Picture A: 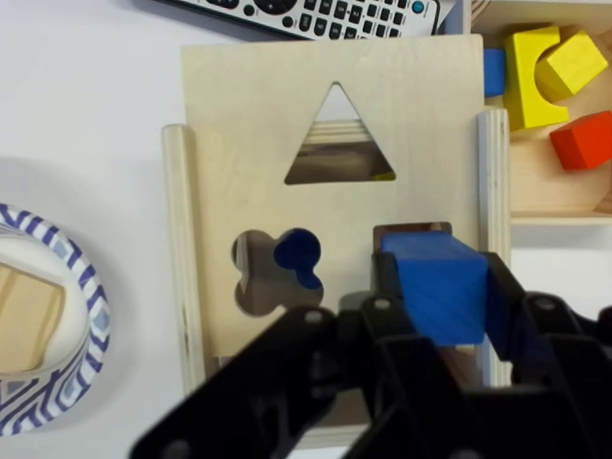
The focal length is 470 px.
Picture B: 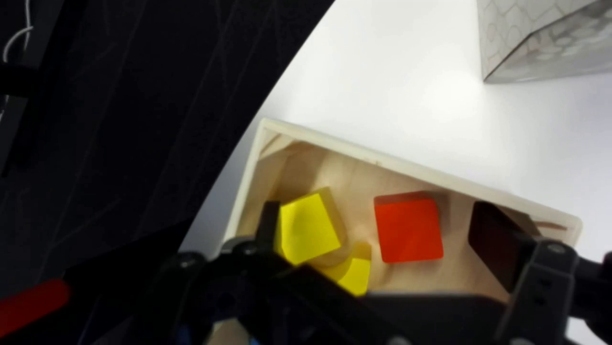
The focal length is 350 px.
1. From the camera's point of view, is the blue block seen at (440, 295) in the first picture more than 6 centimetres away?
yep
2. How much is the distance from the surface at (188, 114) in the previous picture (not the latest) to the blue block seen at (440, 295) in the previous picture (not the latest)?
12.5 centimetres
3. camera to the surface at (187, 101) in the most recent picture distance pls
105.4 centimetres
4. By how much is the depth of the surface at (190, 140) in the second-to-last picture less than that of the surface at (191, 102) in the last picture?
85.6 centimetres
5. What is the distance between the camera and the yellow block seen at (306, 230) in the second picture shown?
17.3 centimetres
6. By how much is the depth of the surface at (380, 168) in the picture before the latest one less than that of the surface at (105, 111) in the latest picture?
89.6 centimetres
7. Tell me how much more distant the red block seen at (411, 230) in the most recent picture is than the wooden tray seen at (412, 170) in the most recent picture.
2.8 centimetres
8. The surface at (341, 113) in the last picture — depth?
19.8 centimetres
